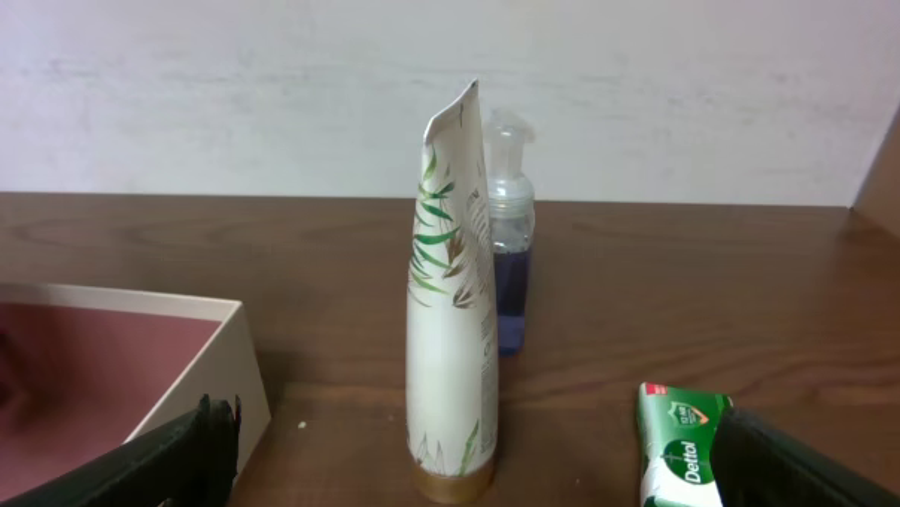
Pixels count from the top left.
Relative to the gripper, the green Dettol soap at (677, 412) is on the right.
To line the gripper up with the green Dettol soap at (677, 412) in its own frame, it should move 0.123 m right and 0.130 m down.
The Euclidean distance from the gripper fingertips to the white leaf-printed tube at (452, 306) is 0.109 m.
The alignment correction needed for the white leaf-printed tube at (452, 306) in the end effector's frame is 0.009 m left and 0.028 m down.
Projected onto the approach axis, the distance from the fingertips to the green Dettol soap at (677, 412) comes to 0.157 m.
